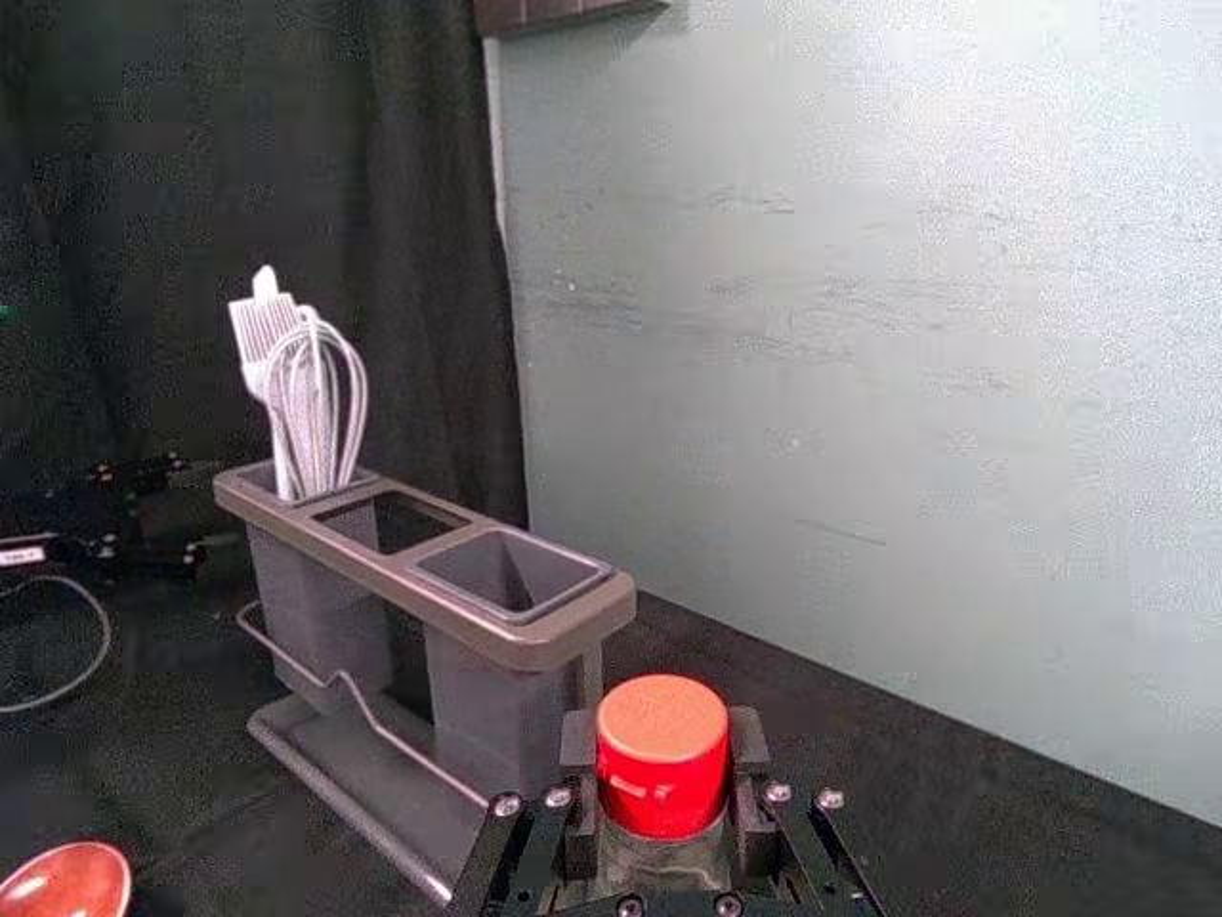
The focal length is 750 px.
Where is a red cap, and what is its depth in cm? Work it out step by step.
Position in the image: (661, 753)
Edge pixels: (663, 675), (663, 843)
Span in pixels = 843 − 675 = 168 px
Real span ≈ 3.0 cm
Depth = focal length × real span / span in pixels = 750 × 3.0 / 168 = 13.4 cm
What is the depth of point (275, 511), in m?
0.341
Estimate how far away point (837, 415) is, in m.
0.772
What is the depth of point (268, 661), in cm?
50.3
